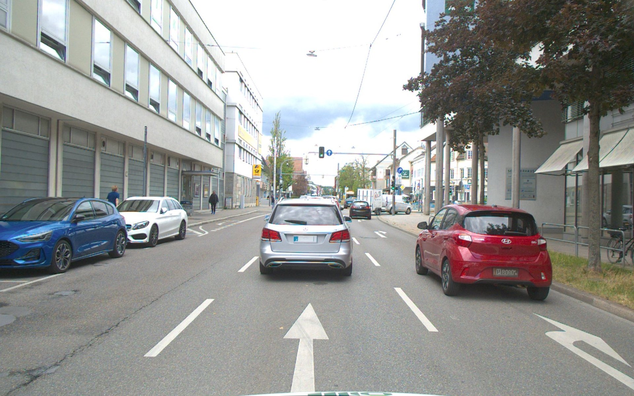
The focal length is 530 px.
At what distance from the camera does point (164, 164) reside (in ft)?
107

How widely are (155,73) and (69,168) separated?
10672mm

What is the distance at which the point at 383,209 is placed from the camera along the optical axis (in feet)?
183

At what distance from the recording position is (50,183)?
18.8m

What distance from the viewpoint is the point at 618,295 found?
27.5 ft

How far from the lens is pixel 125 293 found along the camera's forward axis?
27.3 feet

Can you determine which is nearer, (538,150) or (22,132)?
(22,132)

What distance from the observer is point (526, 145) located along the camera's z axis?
30.0m

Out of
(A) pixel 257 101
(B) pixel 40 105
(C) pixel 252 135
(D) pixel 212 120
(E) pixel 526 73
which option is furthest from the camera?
(A) pixel 257 101

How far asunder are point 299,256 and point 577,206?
1687cm

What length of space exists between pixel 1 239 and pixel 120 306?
3.97m

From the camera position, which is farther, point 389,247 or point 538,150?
point 538,150

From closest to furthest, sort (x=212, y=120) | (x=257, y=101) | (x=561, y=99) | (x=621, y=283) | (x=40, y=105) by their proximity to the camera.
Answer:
(x=621, y=283), (x=561, y=99), (x=40, y=105), (x=212, y=120), (x=257, y=101)

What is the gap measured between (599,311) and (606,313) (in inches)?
8.3

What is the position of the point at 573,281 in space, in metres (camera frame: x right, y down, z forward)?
(4.70, 1.55, 9.99)

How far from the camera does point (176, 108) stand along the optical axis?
1265 inches

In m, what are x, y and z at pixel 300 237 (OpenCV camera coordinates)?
(-0.39, 0.72, 9.48)

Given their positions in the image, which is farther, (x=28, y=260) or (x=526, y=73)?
(x=526, y=73)

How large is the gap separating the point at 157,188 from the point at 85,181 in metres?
9.48

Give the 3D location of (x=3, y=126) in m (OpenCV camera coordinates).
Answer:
(-9.47, -1.92, 15.84)

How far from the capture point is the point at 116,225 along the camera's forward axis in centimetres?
1299

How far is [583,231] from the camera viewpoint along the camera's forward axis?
66.0ft

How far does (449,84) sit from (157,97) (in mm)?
16516
